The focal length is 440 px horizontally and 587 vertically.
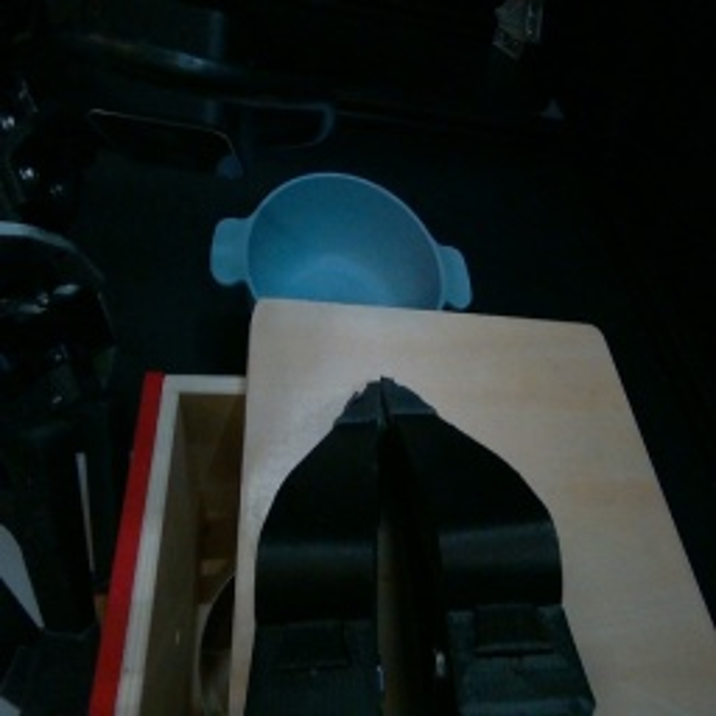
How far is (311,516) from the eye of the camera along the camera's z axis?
79 millimetres

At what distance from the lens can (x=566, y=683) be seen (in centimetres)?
6.5

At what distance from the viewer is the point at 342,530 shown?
7.6cm

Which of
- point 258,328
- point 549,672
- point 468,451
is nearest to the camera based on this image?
point 549,672

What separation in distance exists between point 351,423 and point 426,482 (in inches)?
1.12

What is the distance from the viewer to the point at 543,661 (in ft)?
0.220

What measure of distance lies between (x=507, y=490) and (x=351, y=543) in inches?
1.22

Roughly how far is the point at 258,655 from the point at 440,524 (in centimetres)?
3.4

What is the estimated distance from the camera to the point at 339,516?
0.259 feet

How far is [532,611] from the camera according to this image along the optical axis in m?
0.072

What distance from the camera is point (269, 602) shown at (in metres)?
0.072

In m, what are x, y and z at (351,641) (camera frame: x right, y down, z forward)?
(-0.001, 0.034, 0.070)

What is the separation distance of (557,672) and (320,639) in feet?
0.121

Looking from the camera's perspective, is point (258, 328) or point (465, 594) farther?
point (258, 328)

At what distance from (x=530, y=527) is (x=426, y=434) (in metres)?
0.034

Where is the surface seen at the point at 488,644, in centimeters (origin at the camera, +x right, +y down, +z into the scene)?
(2.1, 3.4, 6.9)

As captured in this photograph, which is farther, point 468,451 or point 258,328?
point 258,328

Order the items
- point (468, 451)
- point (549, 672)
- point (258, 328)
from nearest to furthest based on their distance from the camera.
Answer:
point (549, 672) → point (468, 451) → point (258, 328)

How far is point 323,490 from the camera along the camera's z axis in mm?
85

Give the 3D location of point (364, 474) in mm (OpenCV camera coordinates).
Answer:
(2, 18, 91)

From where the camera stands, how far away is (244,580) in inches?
4.67
